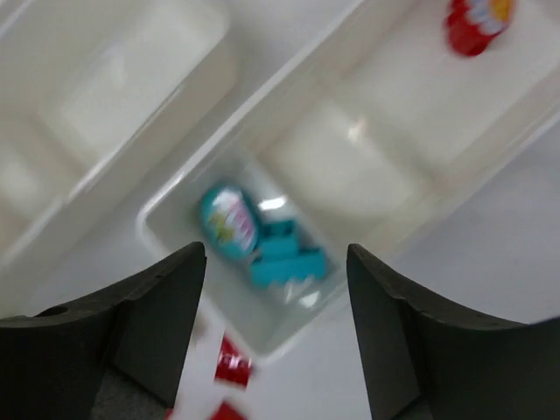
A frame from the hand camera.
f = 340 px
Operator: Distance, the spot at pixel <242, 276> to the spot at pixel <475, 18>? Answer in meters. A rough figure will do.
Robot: 0.28 metres.
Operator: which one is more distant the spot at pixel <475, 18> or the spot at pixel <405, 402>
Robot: The spot at pixel <475, 18>.
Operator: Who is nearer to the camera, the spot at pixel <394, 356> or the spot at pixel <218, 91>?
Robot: The spot at pixel <394, 356>.
